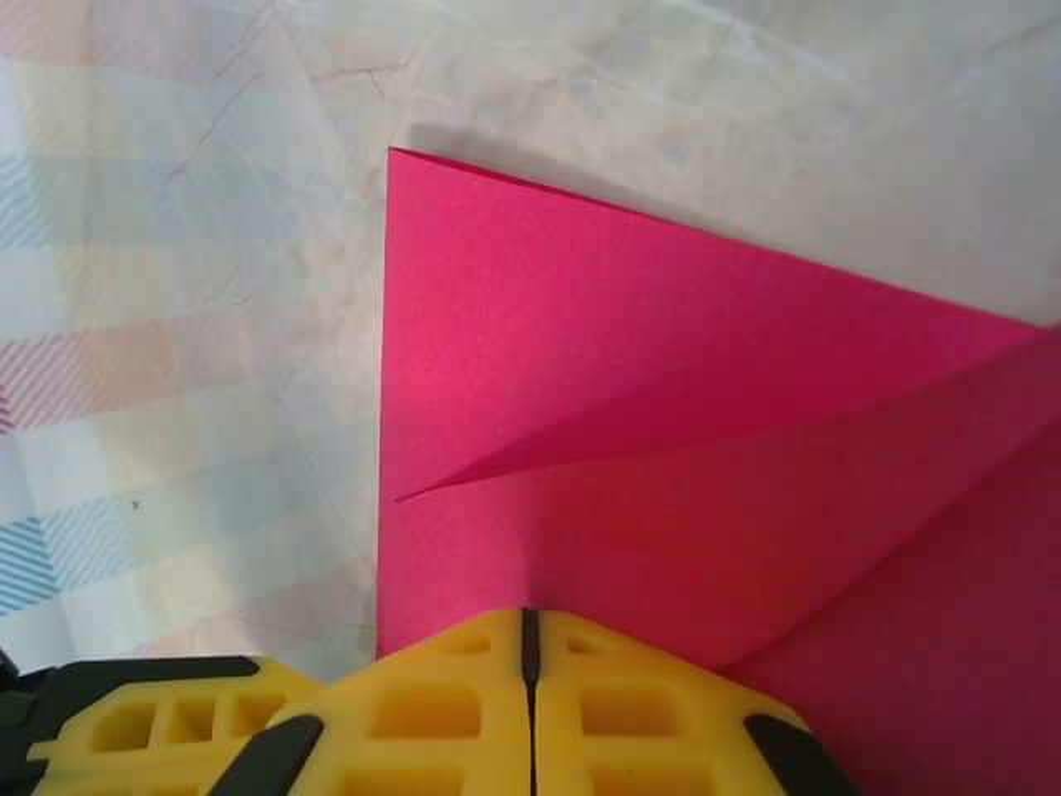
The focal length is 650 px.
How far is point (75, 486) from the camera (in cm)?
38.8
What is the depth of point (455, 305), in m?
0.089
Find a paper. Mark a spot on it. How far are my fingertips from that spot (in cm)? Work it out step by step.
Where the fingertips would meet: at (533, 645), depth ≈ 9.3 cm
Paper: at (713, 446), depth ≈ 6.6 cm
Ahead = object depth - fingertip depth = 6.6 - 9.3 = -2.7 cm
Right of the fingertips ≈ 1.8 cm
Down from the fingertips ≈ -3.0 cm
Straight-line distance = √(ahead² + right² + down²) = √((-2.7)² + 1.8² + (-3.0)²) = 4.4 cm
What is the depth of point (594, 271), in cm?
7.2
